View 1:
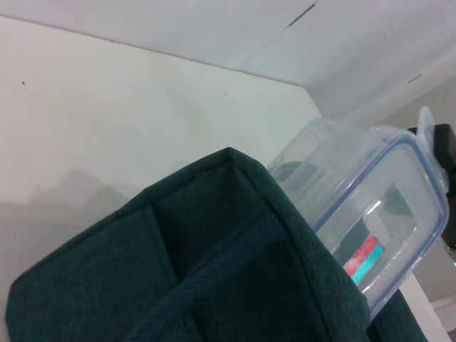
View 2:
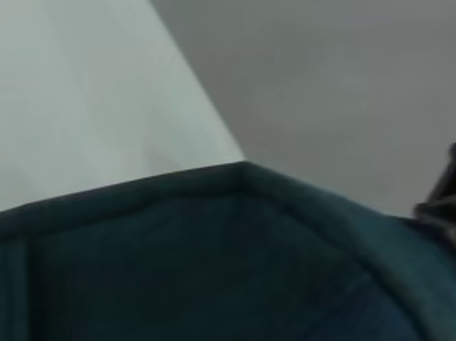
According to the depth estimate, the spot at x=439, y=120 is 152.2 centimeters from the camera.
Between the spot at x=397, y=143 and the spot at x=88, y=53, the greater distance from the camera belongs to the spot at x=397, y=143.
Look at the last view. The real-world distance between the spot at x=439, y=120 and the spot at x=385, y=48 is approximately 13.8 centimeters.
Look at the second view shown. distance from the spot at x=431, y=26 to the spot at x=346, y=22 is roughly 12.2 centimeters
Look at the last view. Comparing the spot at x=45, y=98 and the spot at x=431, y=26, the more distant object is the spot at x=431, y=26.
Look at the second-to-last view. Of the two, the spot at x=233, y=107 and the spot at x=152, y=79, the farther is the spot at x=233, y=107.
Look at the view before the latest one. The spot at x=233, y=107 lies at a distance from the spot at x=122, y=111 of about 21.5 centimeters.
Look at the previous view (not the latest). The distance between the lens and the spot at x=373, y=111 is 132.3 centimeters.
